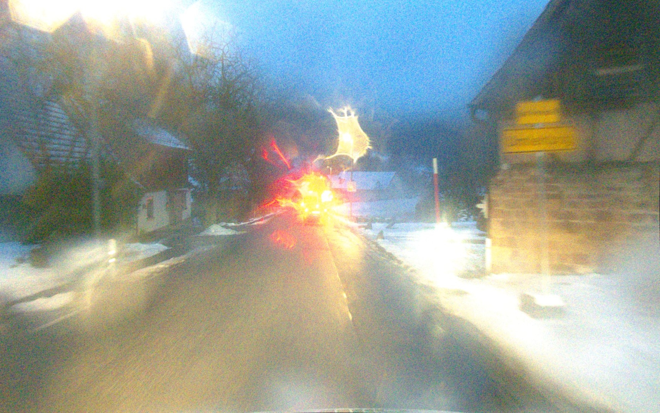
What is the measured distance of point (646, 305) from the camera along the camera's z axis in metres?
7.84

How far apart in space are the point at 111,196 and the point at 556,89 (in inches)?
557

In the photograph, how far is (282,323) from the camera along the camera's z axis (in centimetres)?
731

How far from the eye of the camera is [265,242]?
72.8 feet

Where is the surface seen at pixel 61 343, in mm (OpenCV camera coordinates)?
(-3317, 1621, 6713)

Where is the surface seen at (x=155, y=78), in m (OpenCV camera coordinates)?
(-5.09, -3.36, 15.75)

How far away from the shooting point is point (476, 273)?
13889mm

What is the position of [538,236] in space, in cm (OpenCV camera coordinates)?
(441, 70, 1207)

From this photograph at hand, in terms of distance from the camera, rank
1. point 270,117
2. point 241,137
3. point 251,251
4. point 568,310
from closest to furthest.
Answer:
1. point 568,310
2. point 251,251
3. point 241,137
4. point 270,117

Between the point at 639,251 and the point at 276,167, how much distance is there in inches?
2383

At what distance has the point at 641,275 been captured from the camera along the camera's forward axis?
10561 millimetres

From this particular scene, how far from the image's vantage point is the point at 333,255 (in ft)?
56.1

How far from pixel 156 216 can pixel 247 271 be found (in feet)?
73.2

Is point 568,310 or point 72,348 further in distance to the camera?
point 568,310

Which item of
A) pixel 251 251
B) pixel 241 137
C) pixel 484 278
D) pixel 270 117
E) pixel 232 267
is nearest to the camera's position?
pixel 484 278

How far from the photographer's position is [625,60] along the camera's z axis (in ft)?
35.6

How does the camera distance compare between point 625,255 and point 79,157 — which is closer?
point 625,255

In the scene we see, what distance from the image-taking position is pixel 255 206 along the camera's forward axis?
2681 inches

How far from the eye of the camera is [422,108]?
1128cm

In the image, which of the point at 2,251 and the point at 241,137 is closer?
the point at 2,251

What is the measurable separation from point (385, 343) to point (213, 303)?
3678 millimetres

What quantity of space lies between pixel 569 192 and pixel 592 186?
1.56 feet

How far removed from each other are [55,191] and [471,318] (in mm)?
14975
